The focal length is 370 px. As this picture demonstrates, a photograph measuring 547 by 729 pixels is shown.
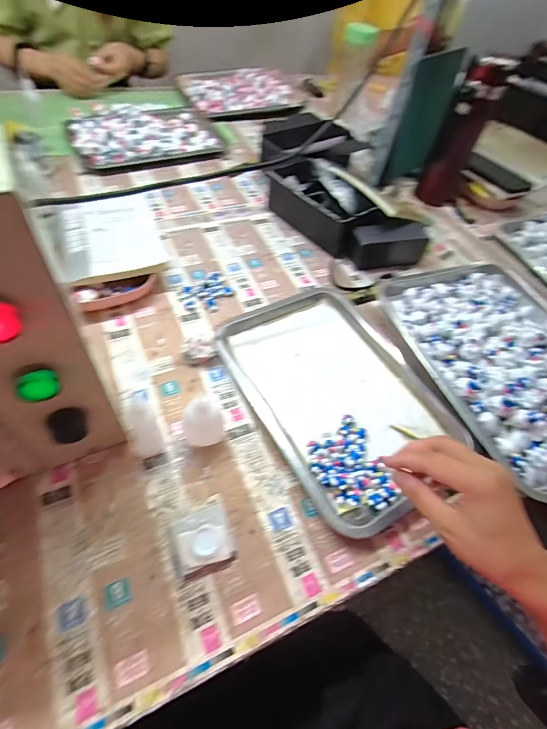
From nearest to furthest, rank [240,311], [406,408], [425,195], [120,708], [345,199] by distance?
[120,708] → [406,408] → [240,311] → [345,199] → [425,195]

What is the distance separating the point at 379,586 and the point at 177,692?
81.4 centimetres

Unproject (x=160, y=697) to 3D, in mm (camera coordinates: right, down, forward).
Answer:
(-86, 255, 282)

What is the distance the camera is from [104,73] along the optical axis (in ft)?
3.003

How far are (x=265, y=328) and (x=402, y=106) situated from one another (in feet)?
1.636

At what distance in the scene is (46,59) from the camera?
886 mm

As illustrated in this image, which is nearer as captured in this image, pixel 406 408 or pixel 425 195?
pixel 406 408

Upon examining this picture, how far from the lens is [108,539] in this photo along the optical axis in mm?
341

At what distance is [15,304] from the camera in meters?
0.223

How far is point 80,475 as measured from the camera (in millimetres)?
374

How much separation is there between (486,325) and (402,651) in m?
0.848

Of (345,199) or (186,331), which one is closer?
(186,331)

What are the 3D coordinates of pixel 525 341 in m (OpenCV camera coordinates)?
(0.326, -0.029, 0.478)

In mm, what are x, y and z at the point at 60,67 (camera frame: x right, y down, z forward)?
(-513, -714, 888)

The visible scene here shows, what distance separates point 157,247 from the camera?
21.74 inches

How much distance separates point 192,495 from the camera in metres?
0.374

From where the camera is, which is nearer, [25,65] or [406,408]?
[406,408]

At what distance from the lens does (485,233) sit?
686 mm

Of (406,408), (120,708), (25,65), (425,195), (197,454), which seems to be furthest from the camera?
(25,65)

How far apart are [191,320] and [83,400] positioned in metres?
0.224

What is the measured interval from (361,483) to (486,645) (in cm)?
86.5

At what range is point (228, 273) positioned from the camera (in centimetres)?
58.5

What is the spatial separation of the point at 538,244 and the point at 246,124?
727mm
